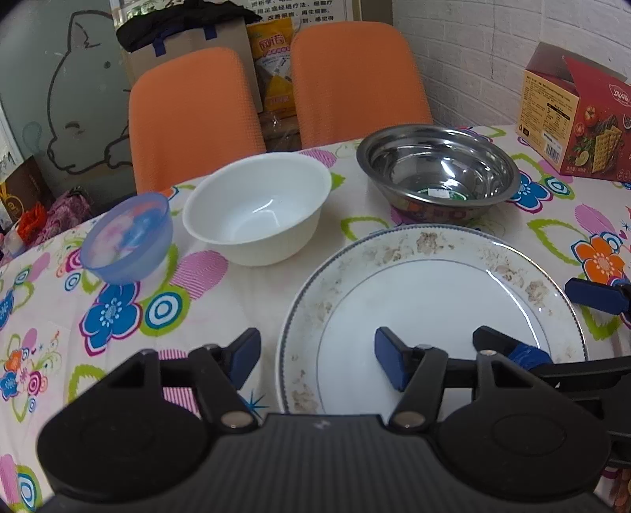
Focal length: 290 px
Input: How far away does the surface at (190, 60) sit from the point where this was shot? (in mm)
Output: 544
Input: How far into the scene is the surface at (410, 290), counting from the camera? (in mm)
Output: 186
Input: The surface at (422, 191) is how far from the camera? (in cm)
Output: 25.7
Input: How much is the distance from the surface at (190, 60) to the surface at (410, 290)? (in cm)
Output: 74.1
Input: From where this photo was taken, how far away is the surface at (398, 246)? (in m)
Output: 0.189
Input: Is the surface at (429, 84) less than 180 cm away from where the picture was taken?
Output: Yes
